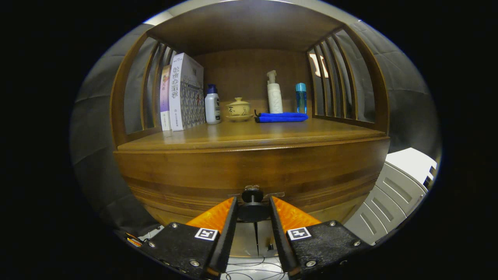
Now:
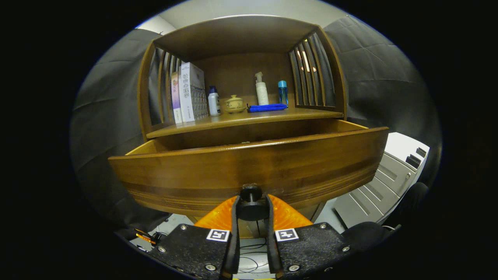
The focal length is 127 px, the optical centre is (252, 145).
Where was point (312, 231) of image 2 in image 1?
on the gripper
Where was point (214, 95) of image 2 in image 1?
[212, 96]
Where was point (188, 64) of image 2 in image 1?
[182, 55]
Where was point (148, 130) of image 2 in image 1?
[121, 140]
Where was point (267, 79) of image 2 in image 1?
[281, 81]
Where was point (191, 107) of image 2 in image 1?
[180, 110]
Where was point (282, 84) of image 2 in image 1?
[301, 88]
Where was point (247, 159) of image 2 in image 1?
moved
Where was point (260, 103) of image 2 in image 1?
[272, 110]
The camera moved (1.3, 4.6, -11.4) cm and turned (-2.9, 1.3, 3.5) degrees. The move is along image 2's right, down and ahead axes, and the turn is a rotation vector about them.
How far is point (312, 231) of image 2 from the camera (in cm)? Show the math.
Match in image 1: it moves with the camera, so can't triangulate
Depth by eye: about 5.5 cm
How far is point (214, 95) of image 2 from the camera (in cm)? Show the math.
Match in image 1: (212, 96)
Lens distortion: too large to triangulate
Depth by eye: about 42.9 cm
